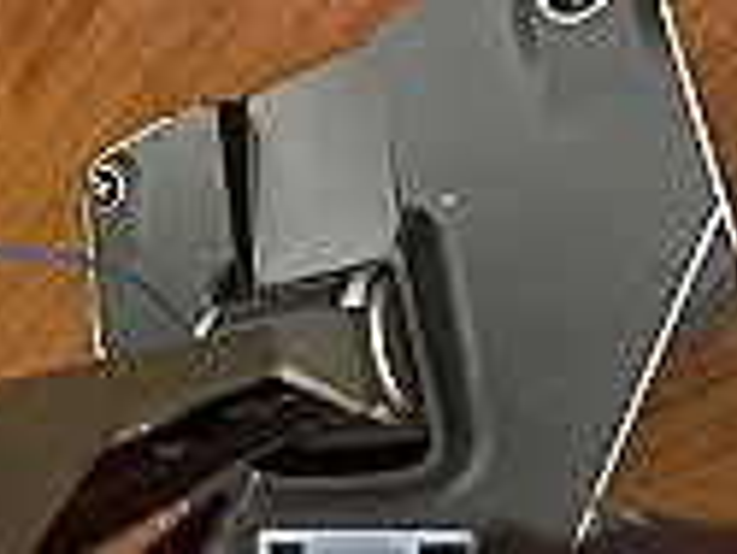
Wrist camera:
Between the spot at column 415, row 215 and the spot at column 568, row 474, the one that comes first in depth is the spot at column 568, row 474.
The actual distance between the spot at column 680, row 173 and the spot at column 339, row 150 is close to 12.1 in.
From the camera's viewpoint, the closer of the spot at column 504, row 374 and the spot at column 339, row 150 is the spot at column 504, row 374.
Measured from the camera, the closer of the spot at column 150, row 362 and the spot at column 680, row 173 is the spot at column 150, row 362.
